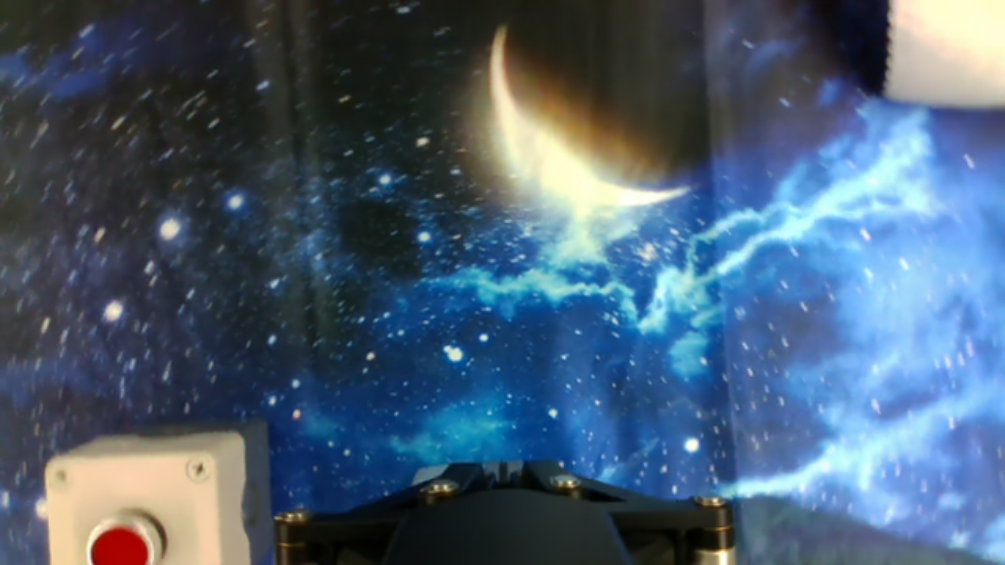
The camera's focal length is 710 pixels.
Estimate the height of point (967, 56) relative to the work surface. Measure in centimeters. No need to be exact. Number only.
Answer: 4
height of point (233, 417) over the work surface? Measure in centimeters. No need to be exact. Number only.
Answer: 0
